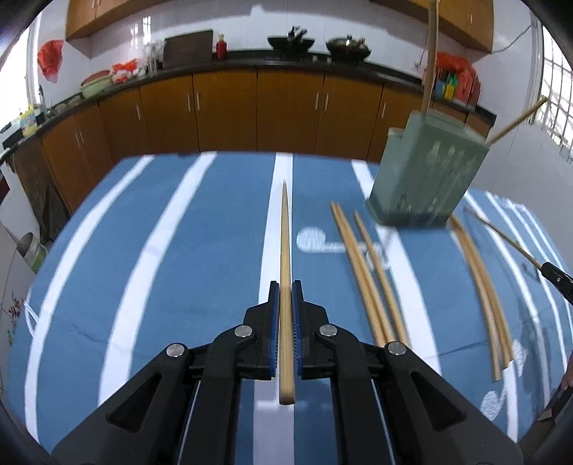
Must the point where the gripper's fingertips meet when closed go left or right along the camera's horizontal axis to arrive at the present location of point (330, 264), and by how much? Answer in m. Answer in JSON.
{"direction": "right", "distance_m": 0.044}

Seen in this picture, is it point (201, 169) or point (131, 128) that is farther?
point (131, 128)

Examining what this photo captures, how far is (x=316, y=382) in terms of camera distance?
132mm

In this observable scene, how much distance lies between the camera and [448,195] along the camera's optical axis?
0.22 meters

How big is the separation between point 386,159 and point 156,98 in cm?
139.4

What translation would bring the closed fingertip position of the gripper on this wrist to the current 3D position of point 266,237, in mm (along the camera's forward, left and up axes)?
(99, 19, 30)

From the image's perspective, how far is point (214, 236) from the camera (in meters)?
0.23

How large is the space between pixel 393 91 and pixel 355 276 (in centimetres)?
139.1

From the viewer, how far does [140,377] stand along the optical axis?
44mm

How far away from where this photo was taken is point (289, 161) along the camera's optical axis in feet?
1.13

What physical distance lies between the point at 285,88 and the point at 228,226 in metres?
1.16

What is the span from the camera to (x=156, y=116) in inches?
42.60

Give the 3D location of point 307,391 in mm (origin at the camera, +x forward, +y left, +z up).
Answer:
(127, -15, -113)

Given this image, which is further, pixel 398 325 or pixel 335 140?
pixel 335 140

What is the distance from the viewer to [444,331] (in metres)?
0.16

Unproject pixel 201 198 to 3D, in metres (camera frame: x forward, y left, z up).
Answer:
(0.268, 0.108, 0.043)

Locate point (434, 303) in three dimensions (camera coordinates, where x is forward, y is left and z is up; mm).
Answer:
(181, -153, -73)

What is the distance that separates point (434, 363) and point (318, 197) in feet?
0.78

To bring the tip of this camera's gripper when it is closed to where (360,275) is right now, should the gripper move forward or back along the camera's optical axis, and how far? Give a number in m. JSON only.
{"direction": "forward", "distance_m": 0.067}

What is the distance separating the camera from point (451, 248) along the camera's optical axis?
0.24m

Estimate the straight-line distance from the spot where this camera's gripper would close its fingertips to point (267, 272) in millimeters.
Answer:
71

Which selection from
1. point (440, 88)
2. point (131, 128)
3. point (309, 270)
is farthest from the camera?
point (440, 88)

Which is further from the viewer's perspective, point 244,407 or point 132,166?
point 132,166

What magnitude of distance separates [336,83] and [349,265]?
4.065ft

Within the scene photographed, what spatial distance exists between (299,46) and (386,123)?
2.470 feet

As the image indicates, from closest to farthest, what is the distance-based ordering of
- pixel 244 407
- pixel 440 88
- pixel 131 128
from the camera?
pixel 244 407 < pixel 131 128 < pixel 440 88

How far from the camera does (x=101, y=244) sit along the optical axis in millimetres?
199
